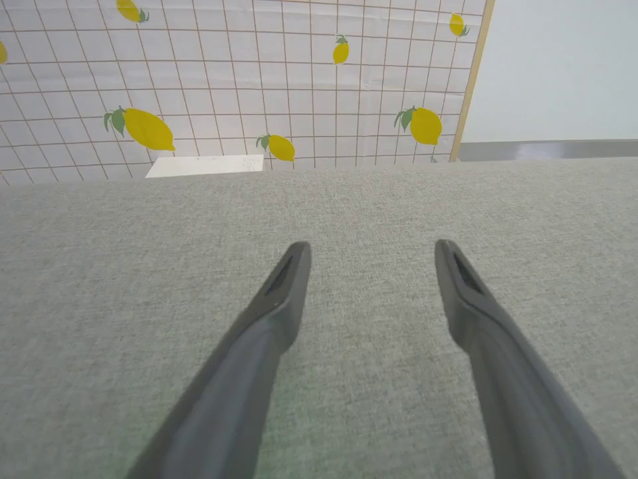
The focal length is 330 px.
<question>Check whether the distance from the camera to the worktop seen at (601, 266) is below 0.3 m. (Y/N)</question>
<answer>Y</answer>
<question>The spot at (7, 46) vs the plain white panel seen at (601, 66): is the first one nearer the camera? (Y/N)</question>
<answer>Y</answer>
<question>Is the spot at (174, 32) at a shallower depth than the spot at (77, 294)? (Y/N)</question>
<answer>N</answer>
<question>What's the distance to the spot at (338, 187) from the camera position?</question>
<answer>0.238 m</answer>
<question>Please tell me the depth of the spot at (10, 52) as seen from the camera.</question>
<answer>0.581 m</answer>
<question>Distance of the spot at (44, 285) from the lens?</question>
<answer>0.161 m</answer>
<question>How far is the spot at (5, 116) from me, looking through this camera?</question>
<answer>0.649 m</answer>
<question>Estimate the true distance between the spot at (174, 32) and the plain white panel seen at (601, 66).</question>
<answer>1.176 m</answer>
